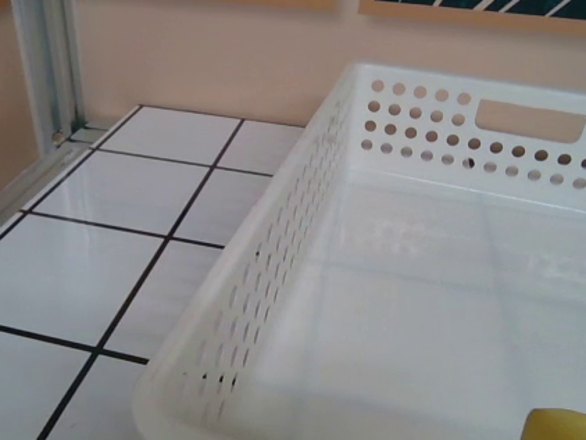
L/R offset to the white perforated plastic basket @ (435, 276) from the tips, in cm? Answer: 11.0 cm right.
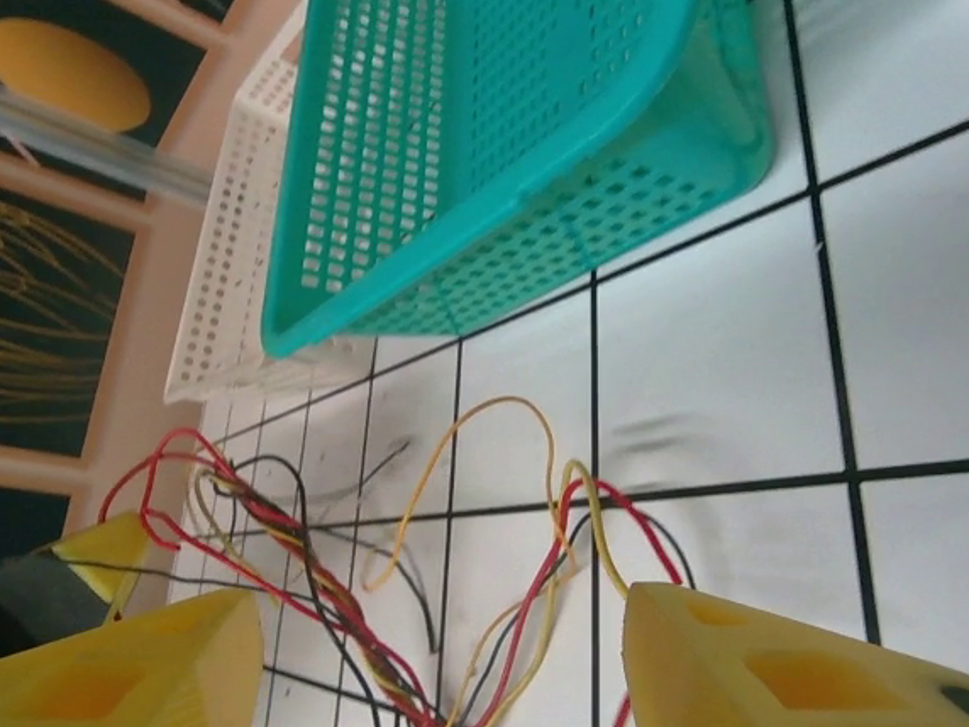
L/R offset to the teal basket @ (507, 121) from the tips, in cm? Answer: 4.4 cm right.
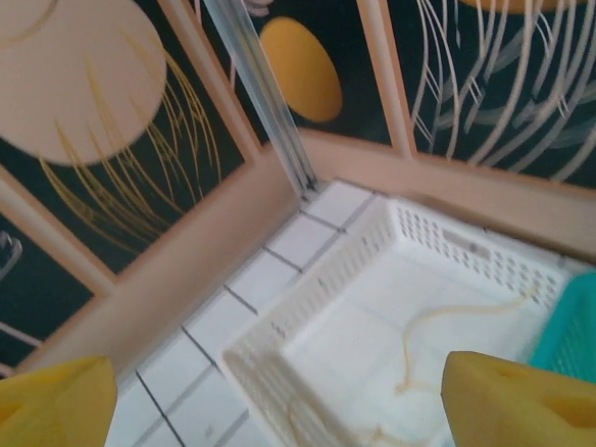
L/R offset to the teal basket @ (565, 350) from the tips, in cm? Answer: 26.7 cm right.
